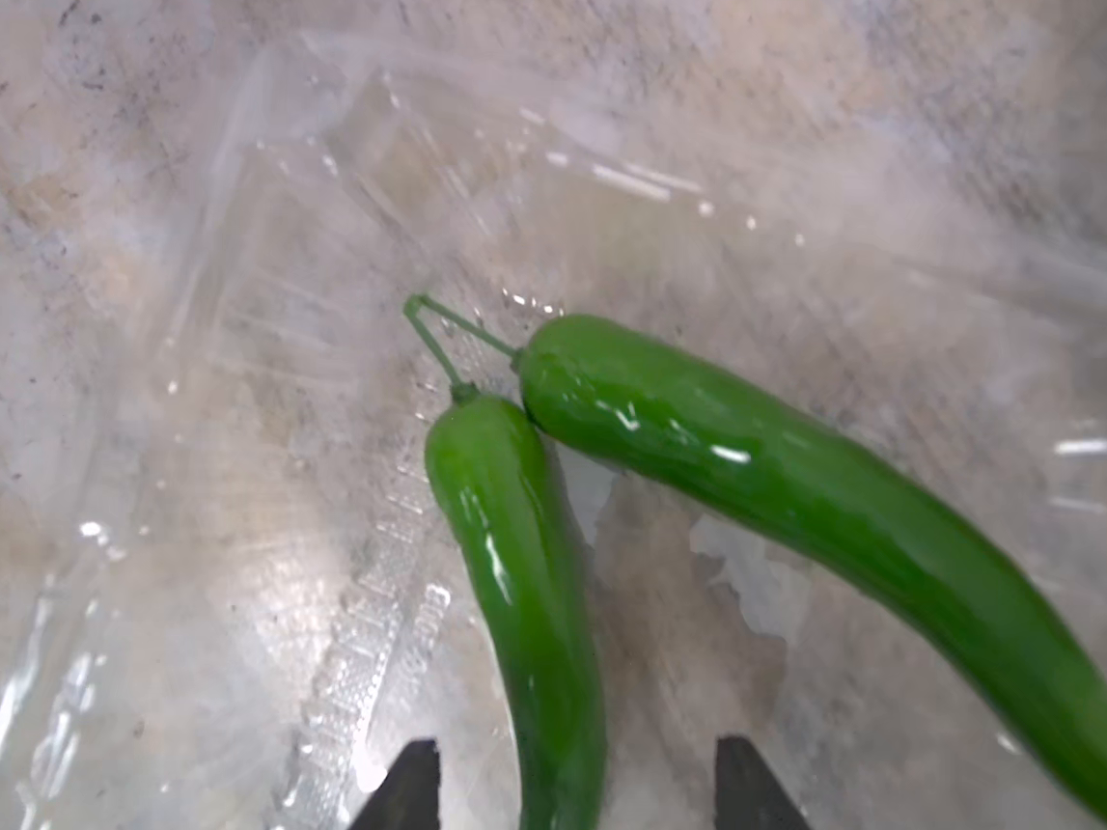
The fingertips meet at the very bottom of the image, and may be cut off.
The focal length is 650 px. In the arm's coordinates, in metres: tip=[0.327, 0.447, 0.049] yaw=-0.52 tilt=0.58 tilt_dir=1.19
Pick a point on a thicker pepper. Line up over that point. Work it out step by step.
Thicker pepper: pixel (854, 505)
Spot straight below the gripper: (580, 780)
Offset right in the picture ≈ 0.037 m
Offset up in the picture ≈ 0.040 m
Picture right, in the arm's axes = (cos(yaw), sin(yaw)) = (cos(-0.52), sin(-0.52)) = (0.868, -0.497)
Picture up, in the arm's axes = (-sin(yaw), cos(yaw)) = (0.497, 0.868)
Move = offset right × picture right + offset up × picture up = 0.037 × (0.868, -0.497) + 0.040 × (0.497, 0.868) = (0.052, 0.016) m
New position = tip + move = (0.327, 0.447) + (0.052, 0.016) = (0.379, 0.463) m
Distance to move = √(0.052² + 0.016²) = 0.054 m
Lined up before moving (within 0.02 m)? 0.054 ≥ 0.02, so no
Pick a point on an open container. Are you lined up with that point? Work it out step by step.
Open container: pixel (314, 195)
Spot straight below the gripper: (580, 780)
Offset right in the picture ≈ -0.059 m
Offset up in the picture ≈ 0.100 m
Picture right, in the arm's axes = (cos(yaw), sin(yaw)) = (cos(-0.52), sin(-0.52)) = (0.868, -0.497)
Picture up, in the arm's axes = (-sin(yaw), cos(yaw)) = (0.497, 0.868)
Move = offset right × picture right + offset up × picture up = -0.059 × (0.868, -0.497) + 0.100 × (0.497, 0.868) = (-0.002, 0.116) m
New position = tip + move = (0.327, 0.447) + (-0.002, 0.116) = (0.325, 0.563) m
Distance to move = √((-0.002)² + 0.116²) = 0.116 m
Lined up (within 0.02 m)? 0.116 ≥ 0.02, so no
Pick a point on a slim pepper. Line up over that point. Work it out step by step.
Slim pepper: pixel (535, 587)
Spot straight below the gripper: (580, 780)
Offset right in the picture ≈ -0.006 m
Offset up in the picture ≈ 0.028 m
Picture right, in the arm's axes = (cos(yaw), sin(yaw)) = (cos(-0.52), sin(-0.52)) = (0.868, -0.497)
Picture up, in the arm's axes = (-sin(yaw), cos(yaw)) = (0.497, 0.868)
Move = offset right × picture right + offset up × picture up = -0.006 × (0.868, -0.497) + 0.028 × (0.497, 0.868) = (0.009, 0.027) m
New position = tip + move = (0.327, 0.447) + (0.009, 0.027) = (0.336, 0.474) m
Distance to move = √(0.009² + 0.027²) = 0.028 m
Lined up before moving (within 0.02 m)? 0.028 ≥ 0.02, so no
